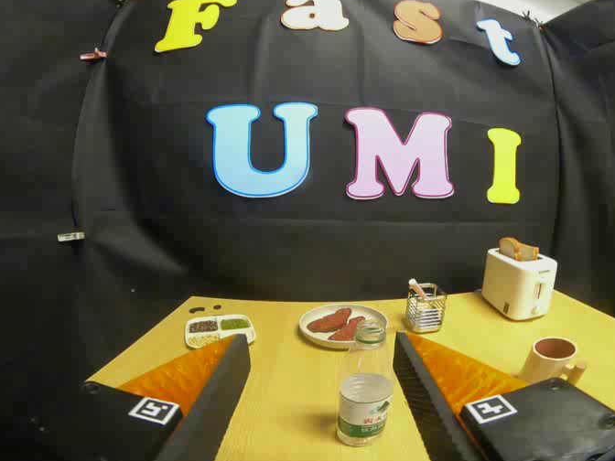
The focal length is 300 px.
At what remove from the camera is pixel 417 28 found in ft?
2.465

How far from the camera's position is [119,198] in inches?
30.50

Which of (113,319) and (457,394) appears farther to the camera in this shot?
(113,319)

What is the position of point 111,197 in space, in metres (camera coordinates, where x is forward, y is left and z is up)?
(0.769, 0.602, 0.107)

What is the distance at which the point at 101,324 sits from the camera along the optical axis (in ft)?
2.665

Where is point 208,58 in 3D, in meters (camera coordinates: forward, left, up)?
(0.732, 0.315, 0.593)

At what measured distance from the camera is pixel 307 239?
82.7 cm

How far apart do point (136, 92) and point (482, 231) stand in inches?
48.14

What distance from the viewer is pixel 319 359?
1.700ft

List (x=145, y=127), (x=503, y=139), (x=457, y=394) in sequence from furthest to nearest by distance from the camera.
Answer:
1. (x=503, y=139)
2. (x=145, y=127)
3. (x=457, y=394)

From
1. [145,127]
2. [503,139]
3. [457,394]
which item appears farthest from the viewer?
[503,139]

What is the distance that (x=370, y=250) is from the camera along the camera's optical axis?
841 millimetres

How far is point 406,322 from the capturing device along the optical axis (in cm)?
65.1

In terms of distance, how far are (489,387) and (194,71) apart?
98.7 centimetres

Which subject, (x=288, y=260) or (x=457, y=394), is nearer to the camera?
(x=457, y=394)

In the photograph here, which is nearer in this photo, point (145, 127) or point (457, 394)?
point (457, 394)

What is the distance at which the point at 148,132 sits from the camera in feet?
2.476

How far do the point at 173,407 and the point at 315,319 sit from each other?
0.640m

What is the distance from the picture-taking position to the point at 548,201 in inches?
34.57

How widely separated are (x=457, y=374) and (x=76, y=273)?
42.65 inches

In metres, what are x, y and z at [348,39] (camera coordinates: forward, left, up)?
(0.747, -0.116, 0.679)

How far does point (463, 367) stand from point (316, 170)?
74.8 cm

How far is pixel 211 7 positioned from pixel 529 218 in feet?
4.676
